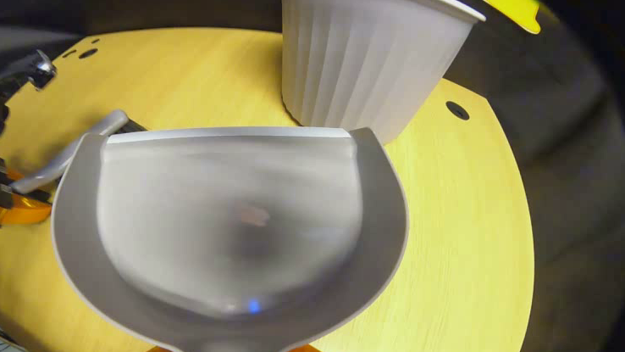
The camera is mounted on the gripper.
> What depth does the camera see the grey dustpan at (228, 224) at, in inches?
6.2
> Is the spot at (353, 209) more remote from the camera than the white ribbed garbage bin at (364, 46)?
No.
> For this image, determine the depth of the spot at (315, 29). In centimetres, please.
22.2
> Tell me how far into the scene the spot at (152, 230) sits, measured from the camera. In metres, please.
0.142
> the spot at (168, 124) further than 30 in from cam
No.
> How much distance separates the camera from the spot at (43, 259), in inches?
7.4
